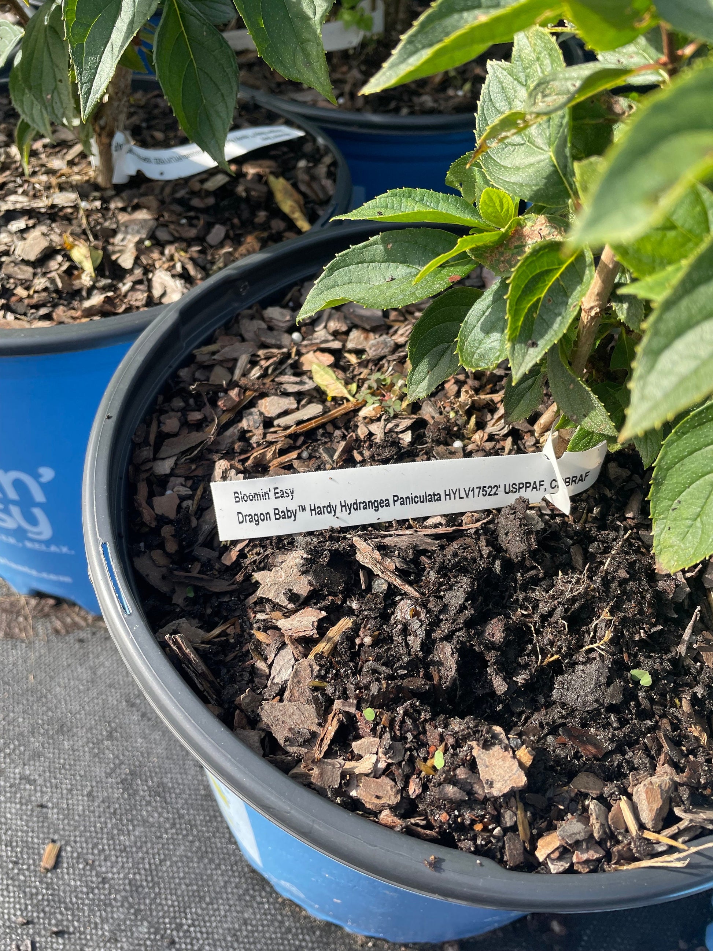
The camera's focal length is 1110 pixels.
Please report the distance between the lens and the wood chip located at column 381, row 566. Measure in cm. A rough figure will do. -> 39 cm.
